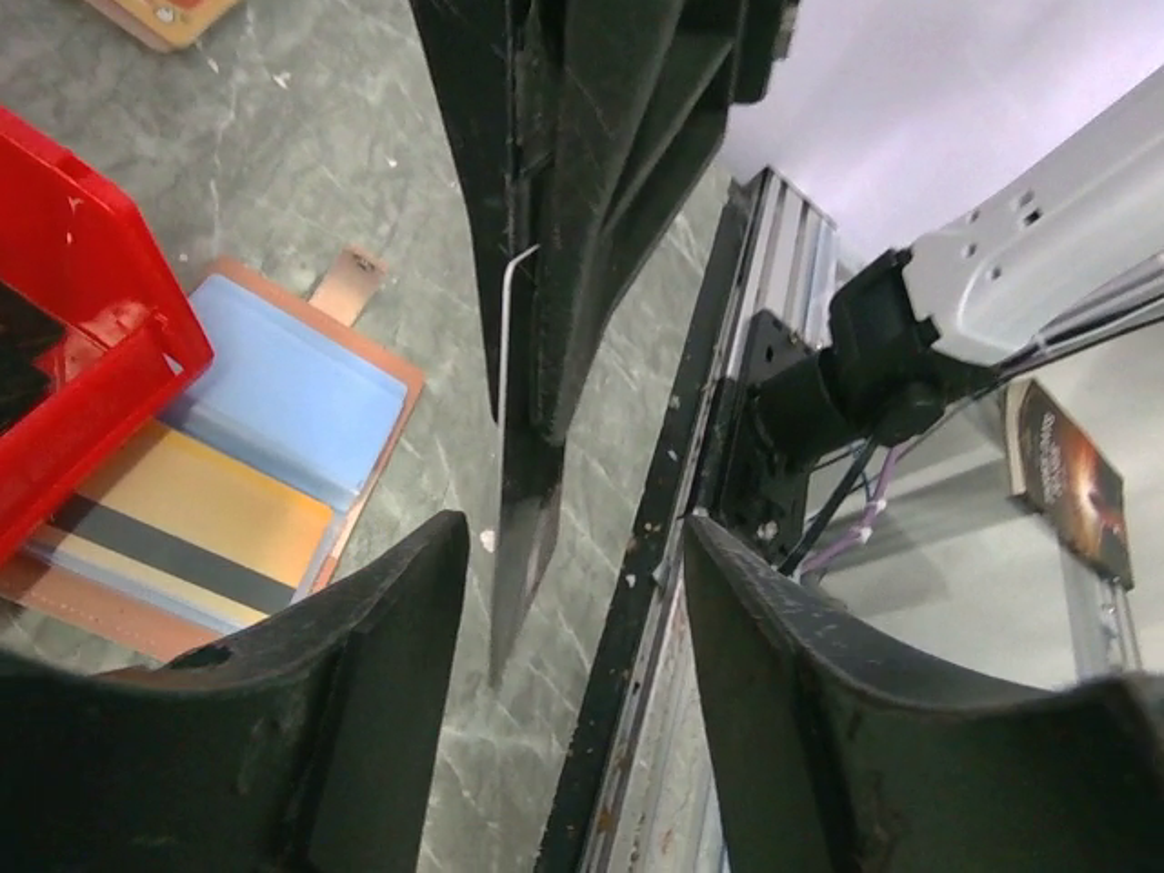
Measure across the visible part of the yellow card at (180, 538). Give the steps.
Real size ≈ 5.4 cm
Edges: (154, 591), (223, 454)
Size in the image = sqrt((223 - 154)^2 + (591 - 454)^2) = 153 px
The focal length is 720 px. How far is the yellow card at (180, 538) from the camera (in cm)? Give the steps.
Depth = focal length * real size / size in the image = 720 * 5.4 / 153 = 25.4 cm
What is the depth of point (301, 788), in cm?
6.1
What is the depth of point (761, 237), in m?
0.596
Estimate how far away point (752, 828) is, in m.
0.087
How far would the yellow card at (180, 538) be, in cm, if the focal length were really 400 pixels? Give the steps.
Depth = focal length * real size / size in the image = 400 * 5.4 / 153 = 14.1 cm
